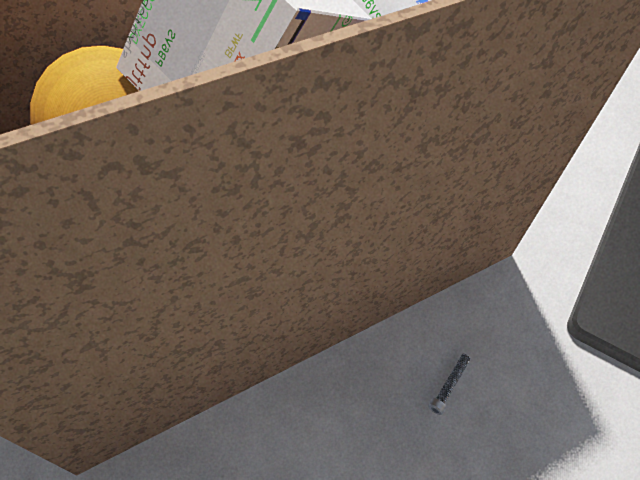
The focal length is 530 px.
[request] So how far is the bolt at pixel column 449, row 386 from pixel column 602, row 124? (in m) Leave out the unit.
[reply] 0.278
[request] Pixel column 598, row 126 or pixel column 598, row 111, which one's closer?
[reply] pixel column 598, row 111
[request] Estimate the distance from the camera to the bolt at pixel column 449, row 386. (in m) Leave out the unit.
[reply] 0.307
